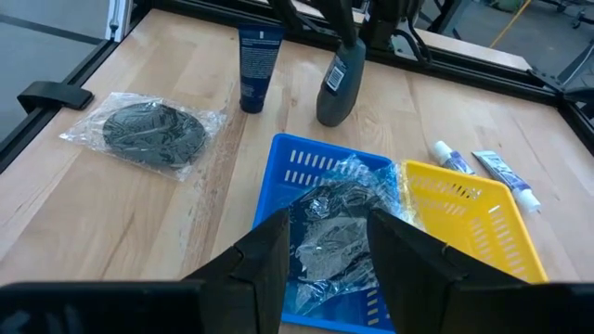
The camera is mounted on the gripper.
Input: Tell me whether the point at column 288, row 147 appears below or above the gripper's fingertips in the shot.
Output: above
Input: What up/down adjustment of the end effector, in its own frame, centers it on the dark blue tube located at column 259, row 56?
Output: 5.5 centimeters up
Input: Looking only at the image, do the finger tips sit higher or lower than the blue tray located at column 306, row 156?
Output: lower
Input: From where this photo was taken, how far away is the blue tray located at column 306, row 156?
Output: 27.9 centimeters
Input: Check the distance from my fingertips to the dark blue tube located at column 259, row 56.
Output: 24.3 centimeters
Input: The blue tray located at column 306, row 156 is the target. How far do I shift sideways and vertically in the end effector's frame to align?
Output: 0.3 centimeters left; 3.3 centimeters down
